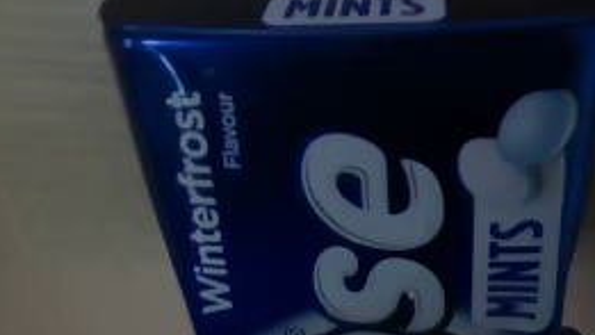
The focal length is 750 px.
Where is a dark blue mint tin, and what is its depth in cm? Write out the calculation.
Position in the image: (368, 235)
Opposite edges: (160, 225), (577, 225)
Size in the image = 577 - 160 = 417 px
True size ≈ 3.5 cm
Depth = focal length · true size / size in the image = 750 · 3.5 / 417 = 6.3 cm
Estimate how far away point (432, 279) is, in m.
0.063
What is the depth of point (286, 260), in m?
0.064
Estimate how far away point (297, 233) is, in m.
0.062
